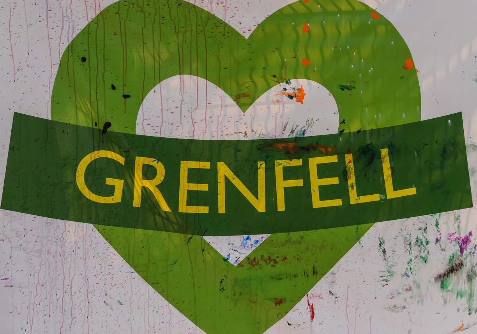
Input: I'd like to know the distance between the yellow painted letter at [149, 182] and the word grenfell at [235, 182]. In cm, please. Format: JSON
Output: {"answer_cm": 18.2}
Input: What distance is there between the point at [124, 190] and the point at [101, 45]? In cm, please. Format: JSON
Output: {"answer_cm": 30.4}
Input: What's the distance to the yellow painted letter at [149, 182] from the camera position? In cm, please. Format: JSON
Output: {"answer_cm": 67.3}
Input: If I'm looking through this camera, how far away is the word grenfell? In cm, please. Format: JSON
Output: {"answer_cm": 68.1}
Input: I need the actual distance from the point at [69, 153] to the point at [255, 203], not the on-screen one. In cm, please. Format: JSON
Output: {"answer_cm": 40.0}
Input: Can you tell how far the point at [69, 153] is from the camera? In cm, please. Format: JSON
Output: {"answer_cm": 66.5}
